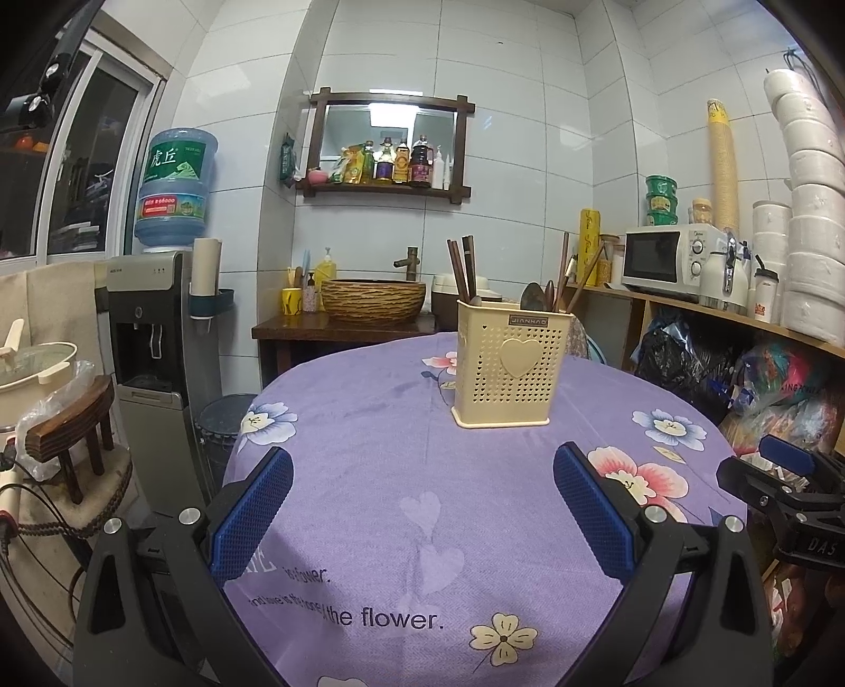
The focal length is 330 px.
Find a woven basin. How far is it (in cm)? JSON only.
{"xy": [376, 302], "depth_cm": 101.3}
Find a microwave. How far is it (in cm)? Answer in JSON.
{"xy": [664, 258], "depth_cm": 88.0}
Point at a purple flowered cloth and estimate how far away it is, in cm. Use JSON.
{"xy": [423, 551], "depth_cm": 20.5}
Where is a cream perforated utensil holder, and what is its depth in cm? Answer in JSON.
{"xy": [512, 351], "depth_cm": 37.9}
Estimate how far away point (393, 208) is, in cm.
133.5
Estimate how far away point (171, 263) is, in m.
0.657
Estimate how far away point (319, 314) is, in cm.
120.7
